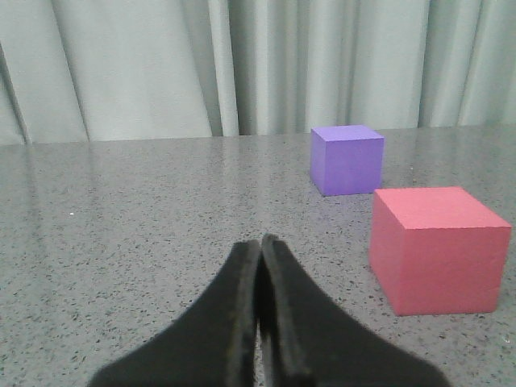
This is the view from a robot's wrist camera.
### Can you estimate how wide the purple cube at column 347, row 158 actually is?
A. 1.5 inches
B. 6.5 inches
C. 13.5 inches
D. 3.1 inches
D. 3.1 inches

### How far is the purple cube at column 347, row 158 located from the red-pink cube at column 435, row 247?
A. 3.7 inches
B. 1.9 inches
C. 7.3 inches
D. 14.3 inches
C. 7.3 inches

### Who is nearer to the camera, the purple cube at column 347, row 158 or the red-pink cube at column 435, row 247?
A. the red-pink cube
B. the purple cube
A. the red-pink cube

